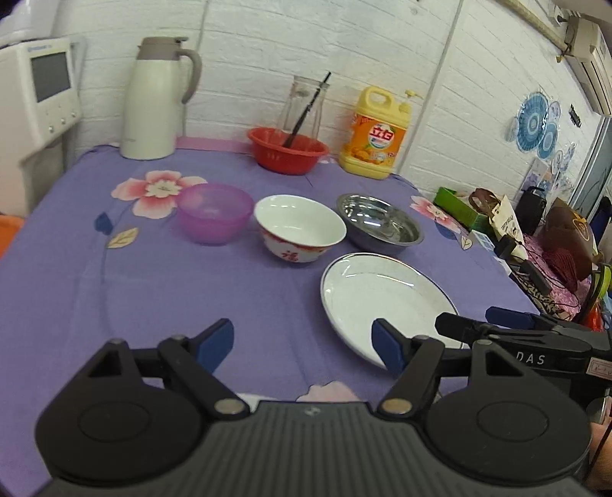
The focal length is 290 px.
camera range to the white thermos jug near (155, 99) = 420 mm
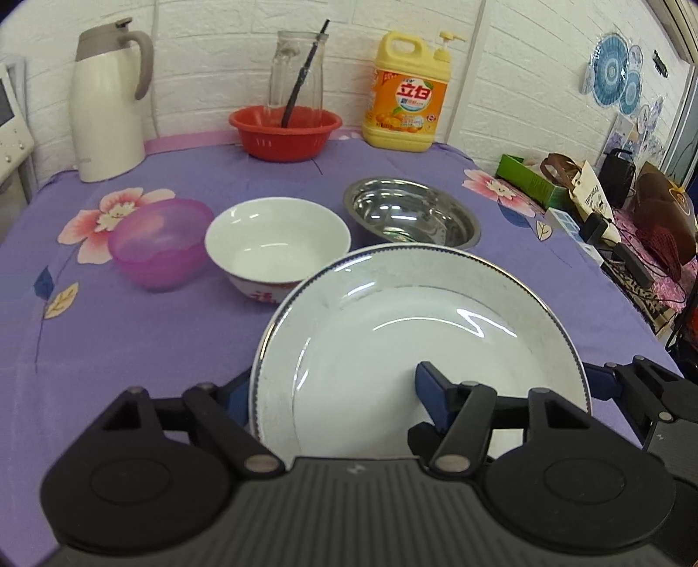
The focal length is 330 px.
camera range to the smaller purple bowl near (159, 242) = 274 mm
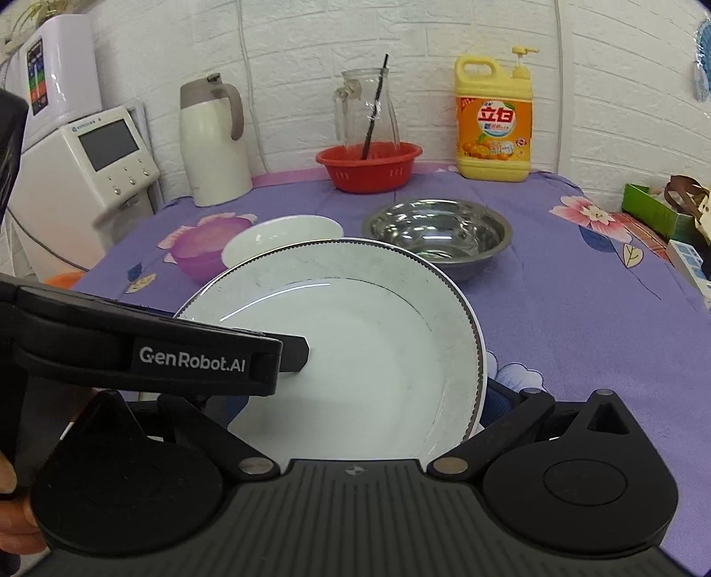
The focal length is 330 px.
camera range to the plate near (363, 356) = 155 mm
